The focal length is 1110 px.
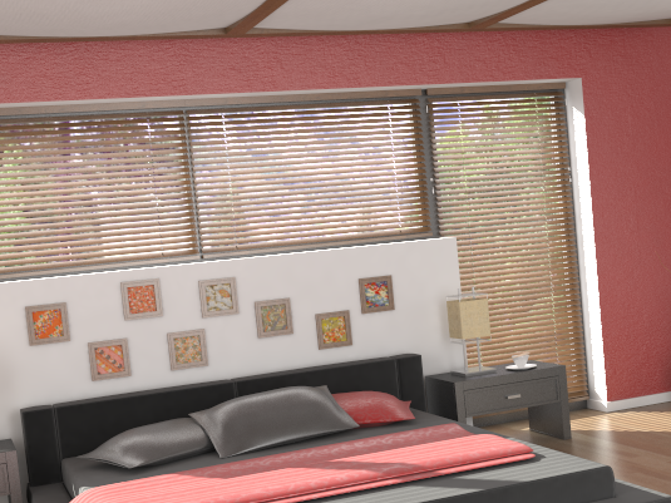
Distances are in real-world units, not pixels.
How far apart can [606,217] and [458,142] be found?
1.05 meters

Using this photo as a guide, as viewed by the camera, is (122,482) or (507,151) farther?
(507,151)

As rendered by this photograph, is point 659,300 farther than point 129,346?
Yes

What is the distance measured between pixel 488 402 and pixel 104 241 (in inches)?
89.3

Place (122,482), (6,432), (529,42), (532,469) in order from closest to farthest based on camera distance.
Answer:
(532,469), (122,482), (6,432), (529,42)

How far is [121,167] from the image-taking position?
6.14m

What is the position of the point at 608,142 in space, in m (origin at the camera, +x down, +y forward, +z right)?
(-0.68, 6.96, 1.72)

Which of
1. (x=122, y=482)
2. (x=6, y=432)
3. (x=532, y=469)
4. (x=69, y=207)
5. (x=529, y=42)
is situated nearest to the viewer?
(x=532, y=469)

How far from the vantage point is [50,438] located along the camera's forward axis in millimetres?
5538

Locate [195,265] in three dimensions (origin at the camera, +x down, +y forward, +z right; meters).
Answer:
(0.08, 5.98, -0.75)

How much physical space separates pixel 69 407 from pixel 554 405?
267 centimetres

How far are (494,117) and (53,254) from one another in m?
2.80

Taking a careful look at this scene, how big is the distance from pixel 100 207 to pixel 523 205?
2624 mm

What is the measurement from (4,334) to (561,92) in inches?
145

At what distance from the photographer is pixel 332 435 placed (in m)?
5.39

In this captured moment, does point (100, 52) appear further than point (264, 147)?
No

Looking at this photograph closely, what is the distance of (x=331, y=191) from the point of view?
6.53 m

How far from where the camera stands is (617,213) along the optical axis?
6979 millimetres

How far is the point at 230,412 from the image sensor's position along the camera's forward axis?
17.4ft

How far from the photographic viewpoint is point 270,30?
593cm

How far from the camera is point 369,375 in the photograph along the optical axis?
6.10m

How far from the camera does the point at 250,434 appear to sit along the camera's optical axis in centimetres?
520

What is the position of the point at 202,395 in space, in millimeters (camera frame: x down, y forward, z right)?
(752, 5794, -691)
